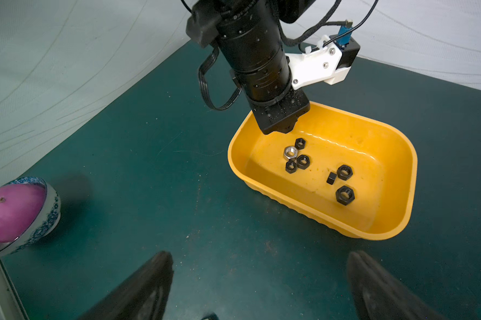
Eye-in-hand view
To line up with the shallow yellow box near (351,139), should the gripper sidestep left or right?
right
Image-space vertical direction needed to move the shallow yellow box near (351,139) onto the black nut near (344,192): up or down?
down
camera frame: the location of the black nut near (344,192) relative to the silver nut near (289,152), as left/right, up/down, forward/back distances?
8.0 centimetres right / 6.3 centimetres down / 4.1 centimetres back
